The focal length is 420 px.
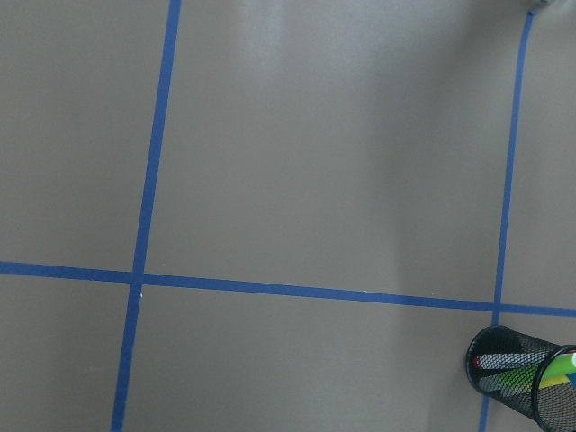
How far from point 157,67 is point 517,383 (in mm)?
468

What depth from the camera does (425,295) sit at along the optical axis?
1.519ft

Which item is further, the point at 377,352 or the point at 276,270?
the point at 377,352

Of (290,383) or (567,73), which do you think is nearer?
(290,383)

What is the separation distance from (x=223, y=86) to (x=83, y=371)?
0.938 ft

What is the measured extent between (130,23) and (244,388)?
13.95 inches

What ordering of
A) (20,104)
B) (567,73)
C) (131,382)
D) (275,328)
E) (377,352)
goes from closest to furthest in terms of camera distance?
(20,104) → (131,382) → (275,328) → (377,352) → (567,73)

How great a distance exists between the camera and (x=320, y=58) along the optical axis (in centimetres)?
42.5

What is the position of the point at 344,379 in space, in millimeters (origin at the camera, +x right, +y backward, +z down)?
(59, -435, 169)

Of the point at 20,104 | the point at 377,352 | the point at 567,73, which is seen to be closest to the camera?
the point at 20,104

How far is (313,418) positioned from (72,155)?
341 millimetres

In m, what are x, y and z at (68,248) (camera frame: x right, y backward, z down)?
(-0.189, -0.360, 0.027)

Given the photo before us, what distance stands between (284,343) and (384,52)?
1.052ft

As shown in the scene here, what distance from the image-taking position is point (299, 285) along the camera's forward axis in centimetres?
42.0

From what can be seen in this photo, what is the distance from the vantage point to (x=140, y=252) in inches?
14.84

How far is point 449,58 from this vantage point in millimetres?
468

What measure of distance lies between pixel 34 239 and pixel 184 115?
0.550ft

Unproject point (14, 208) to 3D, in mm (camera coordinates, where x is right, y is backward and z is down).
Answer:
(-228, -348, -8)

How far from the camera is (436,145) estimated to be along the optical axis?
1.526 ft

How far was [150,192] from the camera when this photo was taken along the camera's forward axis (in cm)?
37.9

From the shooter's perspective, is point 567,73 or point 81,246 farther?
point 567,73

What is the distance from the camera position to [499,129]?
48.9 cm

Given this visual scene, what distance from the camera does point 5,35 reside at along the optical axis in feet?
1.130
